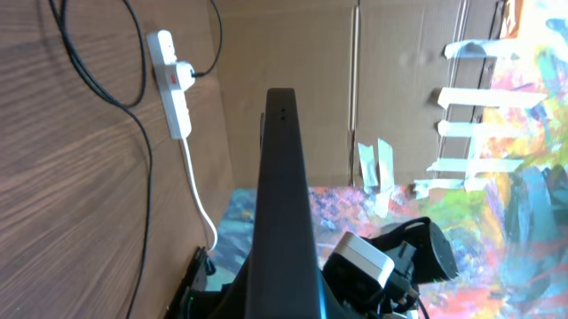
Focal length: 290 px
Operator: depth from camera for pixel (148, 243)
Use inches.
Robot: 19.8
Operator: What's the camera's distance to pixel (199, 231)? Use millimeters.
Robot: 741
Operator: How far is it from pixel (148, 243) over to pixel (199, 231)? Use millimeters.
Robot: 241
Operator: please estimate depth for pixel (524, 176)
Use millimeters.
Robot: 1047
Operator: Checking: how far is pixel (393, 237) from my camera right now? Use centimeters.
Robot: 30.6
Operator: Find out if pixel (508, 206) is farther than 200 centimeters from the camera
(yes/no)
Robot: No
